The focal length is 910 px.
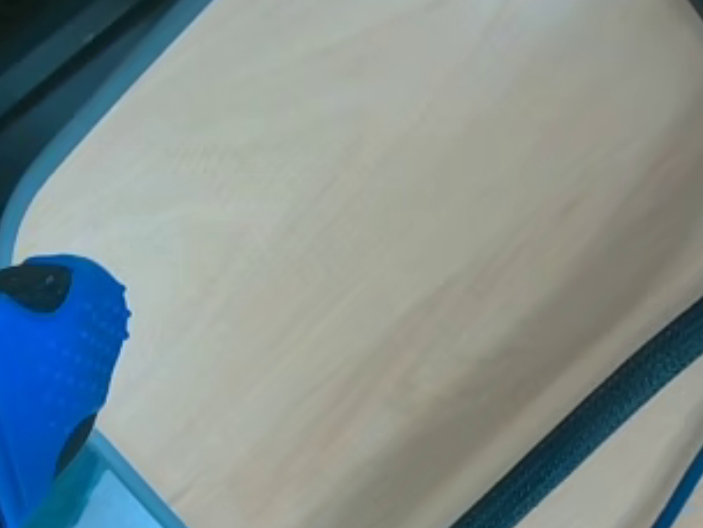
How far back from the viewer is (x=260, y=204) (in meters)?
0.295

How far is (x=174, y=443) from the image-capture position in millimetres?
310

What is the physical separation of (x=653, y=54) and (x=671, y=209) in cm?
5.1

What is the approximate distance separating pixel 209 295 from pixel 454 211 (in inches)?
3.33

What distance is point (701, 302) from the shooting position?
27.6 cm

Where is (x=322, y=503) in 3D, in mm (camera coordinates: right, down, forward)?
(-10, 82, 313)

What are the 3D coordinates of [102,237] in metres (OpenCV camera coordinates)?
(-0.080, -0.009, 0.297)

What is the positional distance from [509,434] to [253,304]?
0.318 ft

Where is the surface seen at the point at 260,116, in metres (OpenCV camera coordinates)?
(-0.029, -0.047, 0.290)

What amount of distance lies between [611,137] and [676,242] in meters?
0.041

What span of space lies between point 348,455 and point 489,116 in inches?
4.81

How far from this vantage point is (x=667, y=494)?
0.313m

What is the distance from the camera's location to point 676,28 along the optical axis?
0.285m

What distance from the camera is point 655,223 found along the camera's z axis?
0.296 m

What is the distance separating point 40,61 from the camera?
0.482 metres

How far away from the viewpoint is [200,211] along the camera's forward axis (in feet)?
0.970

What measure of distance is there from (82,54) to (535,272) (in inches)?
13.21

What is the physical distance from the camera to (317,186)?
0.294 m
